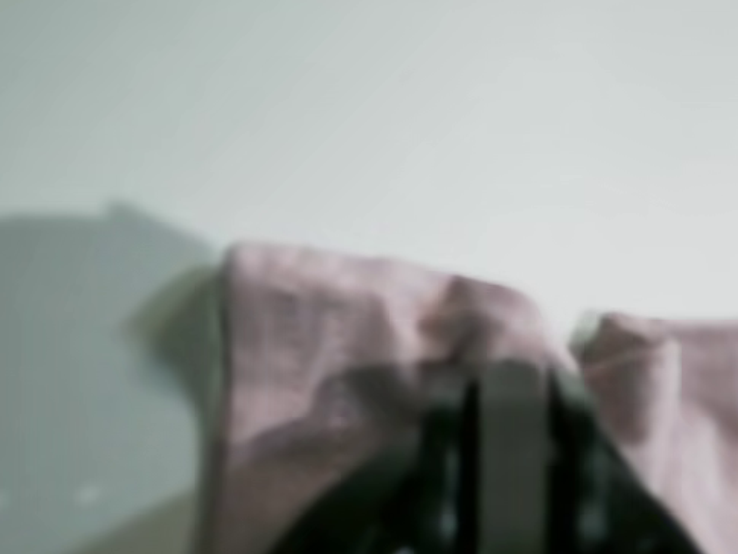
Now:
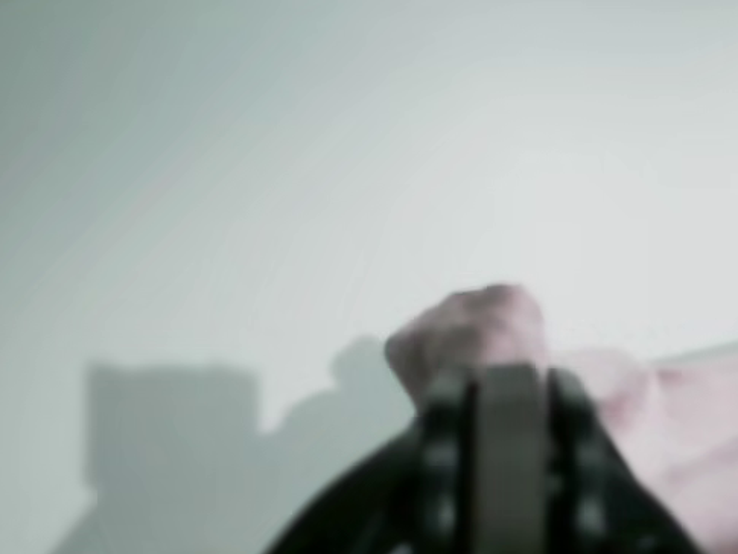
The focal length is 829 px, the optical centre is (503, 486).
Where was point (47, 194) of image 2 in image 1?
out of view
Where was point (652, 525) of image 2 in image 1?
on the gripper
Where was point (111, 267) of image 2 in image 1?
out of view
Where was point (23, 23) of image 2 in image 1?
out of view
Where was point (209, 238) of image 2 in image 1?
out of view
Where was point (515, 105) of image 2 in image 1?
out of view
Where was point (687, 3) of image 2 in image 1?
out of view
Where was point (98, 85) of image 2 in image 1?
out of view
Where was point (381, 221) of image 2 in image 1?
out of view
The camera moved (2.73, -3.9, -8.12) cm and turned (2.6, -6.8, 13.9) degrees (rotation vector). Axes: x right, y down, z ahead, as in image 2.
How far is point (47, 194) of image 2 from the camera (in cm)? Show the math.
In image 1: out of view, so can't triangulate
Depth by eye: about 24.5 cm
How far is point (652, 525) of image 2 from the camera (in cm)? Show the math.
In image 1: it moves with the camera, so can't triangulate
Depth by eye: about 9.1 cm
